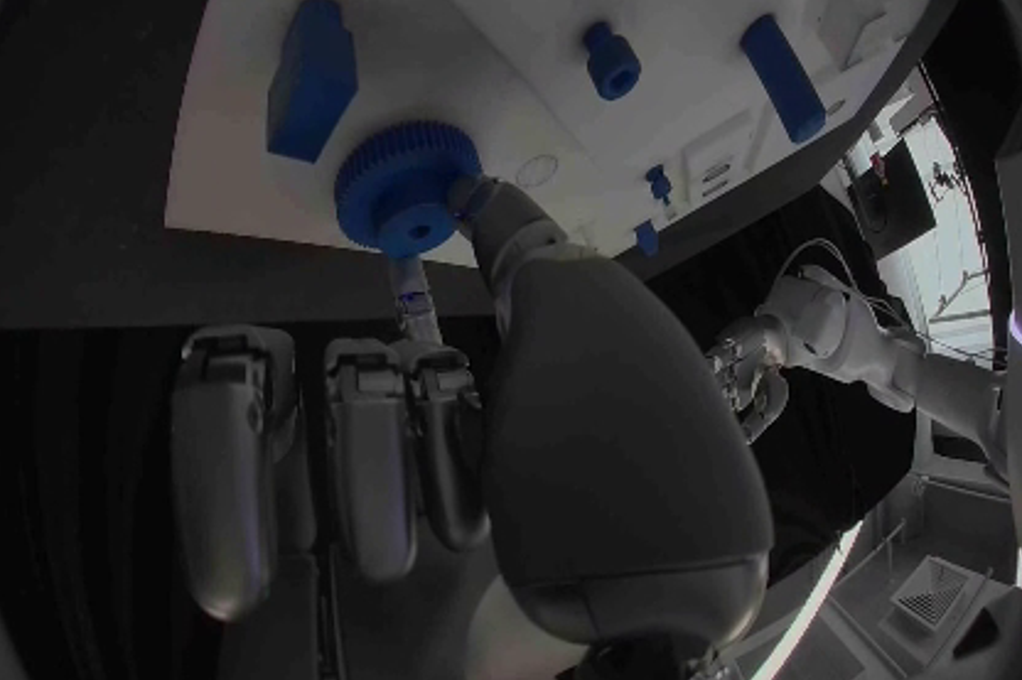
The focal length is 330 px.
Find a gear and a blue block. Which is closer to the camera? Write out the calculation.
Gear: pixel (406, 187), depth ~ 11.0 cm
Blue block: pixel (310, 79), depth ~ 4.9 cm
Compare the depths: 4.9 < 11.0
Answer: blue block
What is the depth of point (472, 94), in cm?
10.2
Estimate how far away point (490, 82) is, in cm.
9.9
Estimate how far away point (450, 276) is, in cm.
25.3
